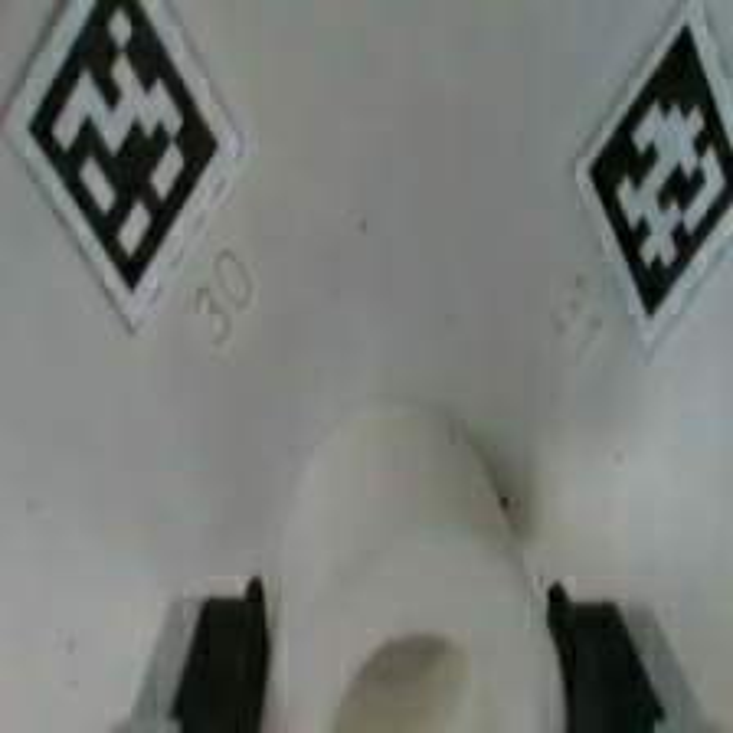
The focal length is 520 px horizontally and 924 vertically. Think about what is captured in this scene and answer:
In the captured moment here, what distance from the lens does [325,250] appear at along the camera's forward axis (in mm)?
84

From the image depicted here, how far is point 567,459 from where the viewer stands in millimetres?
94

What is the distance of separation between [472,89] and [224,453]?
2.09 inches

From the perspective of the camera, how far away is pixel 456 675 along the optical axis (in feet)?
0.287

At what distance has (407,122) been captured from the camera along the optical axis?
8.2 centimetres

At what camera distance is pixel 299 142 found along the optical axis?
8.1 centimetres

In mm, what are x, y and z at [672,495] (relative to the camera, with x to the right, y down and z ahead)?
(56, 14, 97)

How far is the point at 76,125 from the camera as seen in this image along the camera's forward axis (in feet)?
0.257

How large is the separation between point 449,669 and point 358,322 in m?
0.036

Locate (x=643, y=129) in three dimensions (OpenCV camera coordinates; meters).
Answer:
(0.044, -0.021, 0.085)

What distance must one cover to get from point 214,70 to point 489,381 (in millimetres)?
53

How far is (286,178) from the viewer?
0.269 ft

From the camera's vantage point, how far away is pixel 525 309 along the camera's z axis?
8.8 cm

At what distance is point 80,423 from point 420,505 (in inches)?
2.26

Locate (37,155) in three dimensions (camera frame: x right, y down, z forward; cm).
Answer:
(-5.1, -1.7, 7.8)

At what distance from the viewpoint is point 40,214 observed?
0.262 ft

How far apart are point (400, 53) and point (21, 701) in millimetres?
93
